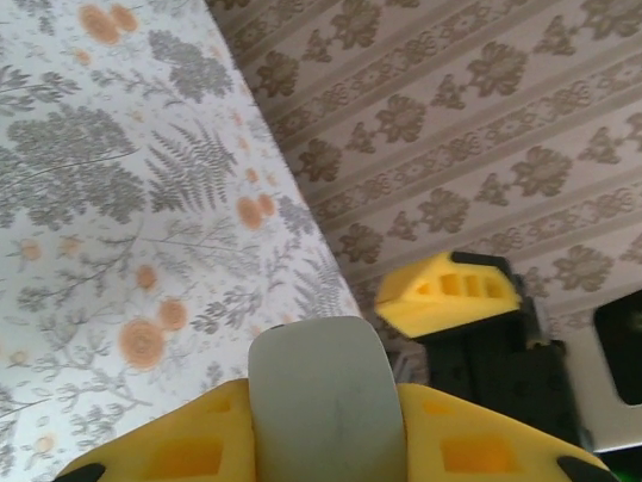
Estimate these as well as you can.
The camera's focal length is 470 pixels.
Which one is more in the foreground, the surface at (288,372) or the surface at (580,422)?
the surface at (288,372)
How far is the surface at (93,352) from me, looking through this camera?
0.326 m
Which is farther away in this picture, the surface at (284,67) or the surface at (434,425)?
the surface at (284,67)
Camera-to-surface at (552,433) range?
0.197 m
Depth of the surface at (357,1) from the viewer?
0.609 m
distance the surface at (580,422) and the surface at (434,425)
0.164 m
